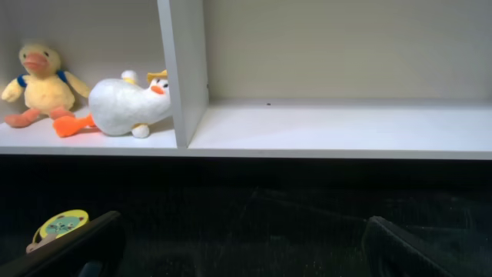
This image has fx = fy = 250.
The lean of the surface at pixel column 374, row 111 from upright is 90 deg.
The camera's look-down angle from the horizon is 29 deg.
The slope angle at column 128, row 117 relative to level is 90 deg.
